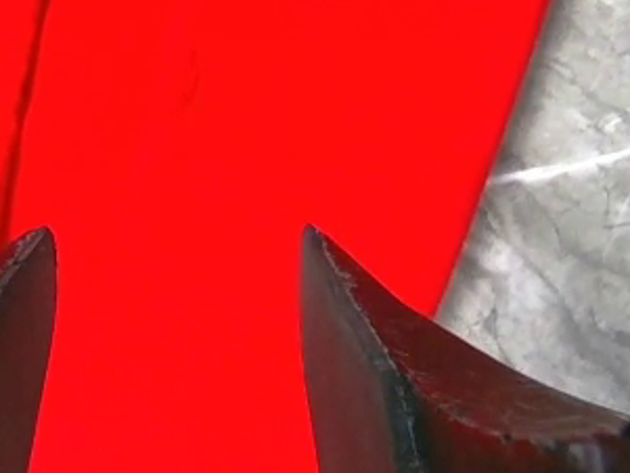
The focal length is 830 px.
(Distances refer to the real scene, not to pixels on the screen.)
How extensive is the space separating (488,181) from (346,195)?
3.9 centimetres

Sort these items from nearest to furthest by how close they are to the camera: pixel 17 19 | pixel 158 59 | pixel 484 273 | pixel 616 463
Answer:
pixel 616 463
pixel 484 273
pixel 158 59
pixel 17 19

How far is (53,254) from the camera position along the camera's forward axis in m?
0.141

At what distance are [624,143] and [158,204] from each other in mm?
140

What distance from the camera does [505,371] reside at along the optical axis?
0.091 meters

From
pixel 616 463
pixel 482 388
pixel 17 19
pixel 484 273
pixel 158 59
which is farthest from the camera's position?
pixel 17 19

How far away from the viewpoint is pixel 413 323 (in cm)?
10.4

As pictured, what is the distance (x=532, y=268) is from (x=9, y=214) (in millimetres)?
186

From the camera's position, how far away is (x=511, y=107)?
218 mm

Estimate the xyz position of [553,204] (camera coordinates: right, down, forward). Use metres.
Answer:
(0.061, -0.009, 0.224)

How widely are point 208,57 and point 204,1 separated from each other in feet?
0.057

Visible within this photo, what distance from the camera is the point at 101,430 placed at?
0.987 feet

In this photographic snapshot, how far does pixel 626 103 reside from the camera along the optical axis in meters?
0.212

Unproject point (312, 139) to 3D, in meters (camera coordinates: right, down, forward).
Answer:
(-0.001, -0.029, 0.240)

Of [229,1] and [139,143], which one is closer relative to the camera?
[229,1]

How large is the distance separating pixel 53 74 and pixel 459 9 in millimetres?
142

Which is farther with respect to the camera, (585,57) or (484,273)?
(484,273)

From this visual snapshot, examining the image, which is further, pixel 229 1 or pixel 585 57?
pixel 229 1

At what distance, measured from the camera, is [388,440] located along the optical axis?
7.9cm

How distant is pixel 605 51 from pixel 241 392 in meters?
0.149

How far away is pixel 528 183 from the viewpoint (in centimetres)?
22.5

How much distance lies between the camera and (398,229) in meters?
0.237

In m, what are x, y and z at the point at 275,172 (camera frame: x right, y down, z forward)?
(-0.012, -0.019, 0.248)
